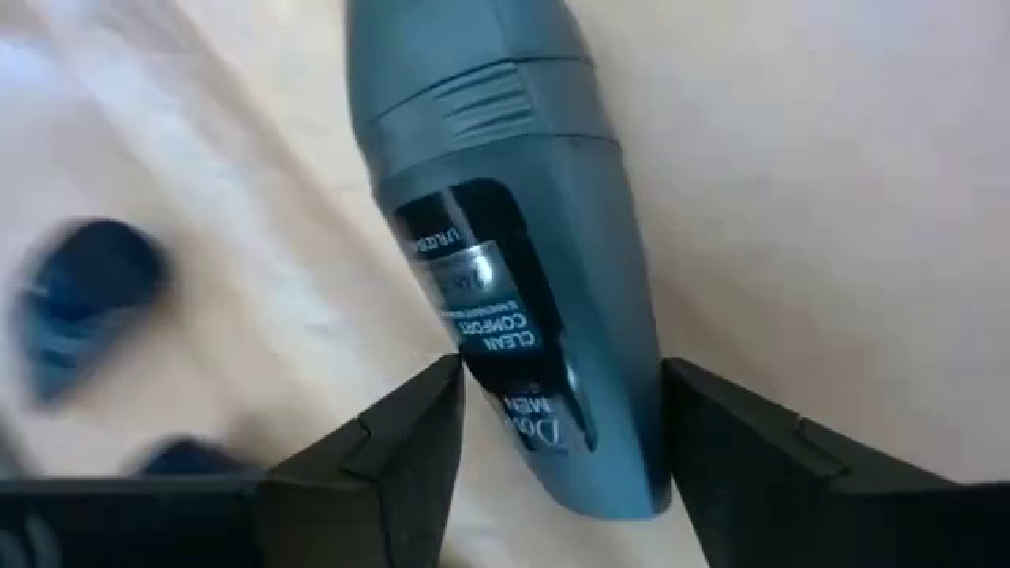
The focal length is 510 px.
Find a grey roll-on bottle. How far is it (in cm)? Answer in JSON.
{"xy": [485, 133], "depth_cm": 7.1}
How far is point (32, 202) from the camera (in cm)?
16.8
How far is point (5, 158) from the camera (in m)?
0.171
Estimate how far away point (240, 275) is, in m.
0.142
